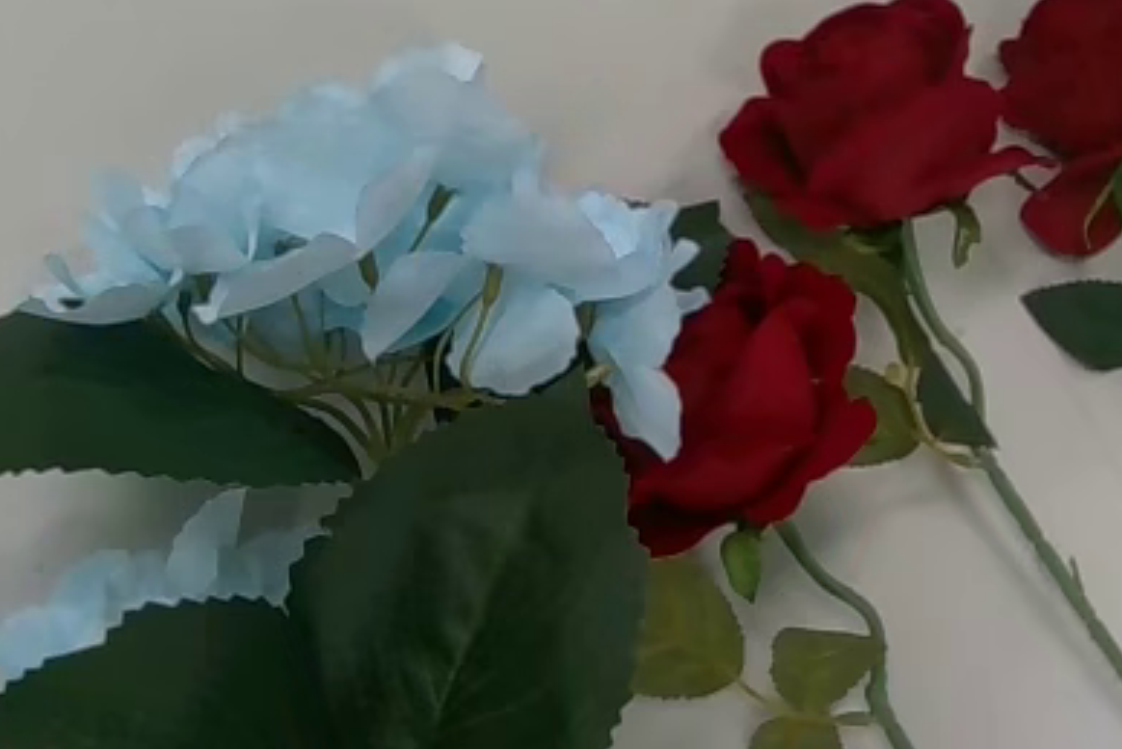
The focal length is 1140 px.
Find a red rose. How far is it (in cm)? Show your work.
Pixel: (764, 394)
Opposite edges: (701, 536), (828, 276)
Size in the image = √((828 − 701)² + (536 − 276)²) = 289 px
Actual size ≈ 7.9 cm
Depth = focal length × actual size ÷ size in the image = 1140 × 7.9 ÷ 289 = 31.2 cm
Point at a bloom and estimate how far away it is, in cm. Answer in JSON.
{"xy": [1082, 73], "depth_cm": 37.4}
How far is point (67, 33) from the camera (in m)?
0.318
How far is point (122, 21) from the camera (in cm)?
32.3
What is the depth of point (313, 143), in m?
0.247
